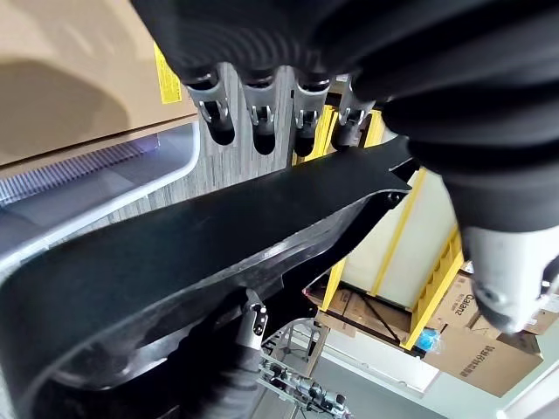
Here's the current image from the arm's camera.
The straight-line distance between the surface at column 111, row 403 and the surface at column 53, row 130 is twenty-three centimetres.
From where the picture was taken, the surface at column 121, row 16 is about twenty-six centimetres away.
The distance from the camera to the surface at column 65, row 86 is twenty-four centimetres.
